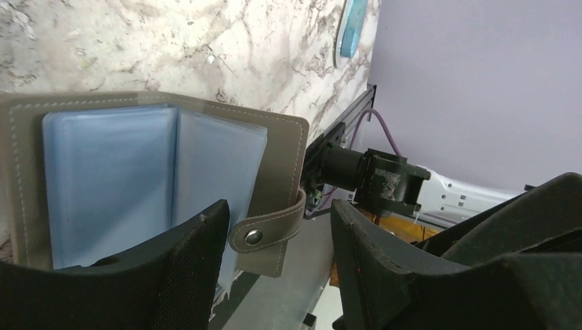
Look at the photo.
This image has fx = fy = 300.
Operator: Let me know the depth of the card holder at pixel (277, 201). Measure in meters. Reply in plain English.
Robot: Somewhere near 0.153 m.
Operator: Determine the left-right offset of the card holder at pixel (277, 201) from the fingertips. Measure in meters. Reply in plain English.
Robot: Close to 0.001 m left.
